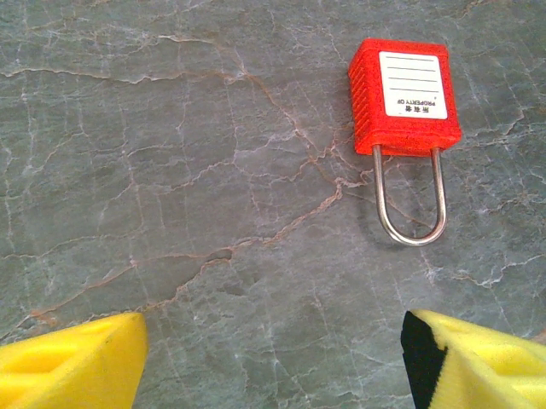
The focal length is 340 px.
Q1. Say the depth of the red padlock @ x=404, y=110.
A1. 134 mm.

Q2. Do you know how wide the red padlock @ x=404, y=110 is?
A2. 42 mm.

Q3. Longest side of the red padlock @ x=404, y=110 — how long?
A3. 86 mm.

